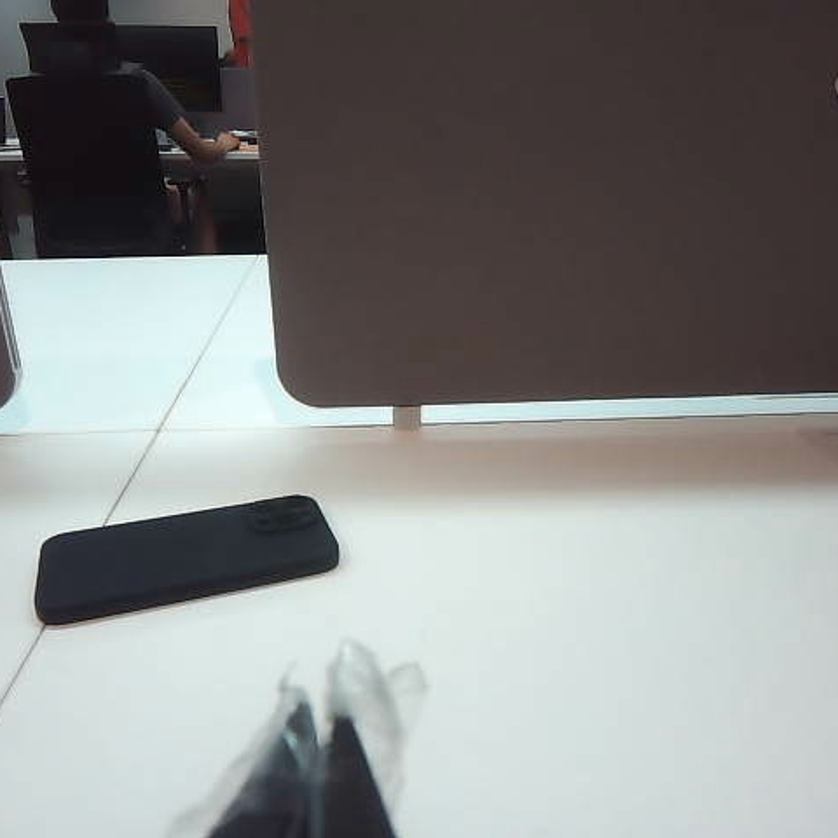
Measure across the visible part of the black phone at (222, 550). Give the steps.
Actual size ≈ 15.9 cm
Endpoints: (38, 583), (330, 531)
Size in pixels = √((330 − 38)² + (583 − 531)²) = 297 px
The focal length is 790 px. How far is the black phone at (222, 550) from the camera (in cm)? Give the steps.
Distance from the camera = focal length × actual size ÷ size in pixels = 790 × 15.9 ÷ 297 = 42.3 cm
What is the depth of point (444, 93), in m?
0.523
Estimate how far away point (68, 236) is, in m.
2.793
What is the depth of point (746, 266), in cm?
58.7
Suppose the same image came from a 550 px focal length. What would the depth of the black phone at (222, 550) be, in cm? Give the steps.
Distance from the camera = focal length × actual size ÷ size in pixels = 550 × 15.9 ÷ 297 = 29.4 cm
